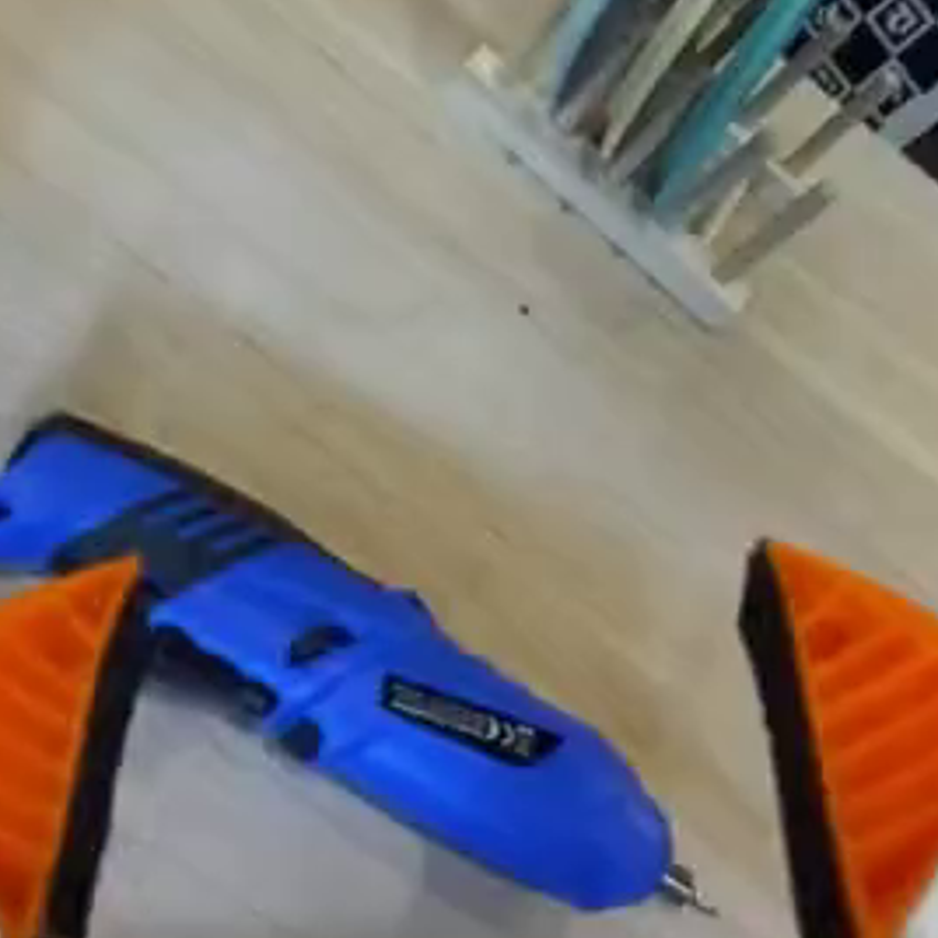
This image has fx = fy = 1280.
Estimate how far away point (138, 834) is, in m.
0.33
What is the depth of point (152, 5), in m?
0.40
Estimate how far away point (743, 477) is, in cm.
44.3
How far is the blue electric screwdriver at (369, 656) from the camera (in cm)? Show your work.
Physical size ≈ 5.0 cm
Edges: (308, 761), (408, 592)
Size in the image = √((408 - 308)² + (761 - 592)²) = 196 px
Distance from the camera = focal length × physical size / size in the image = 1280 × 5.0 / 196 = 32.7 cm
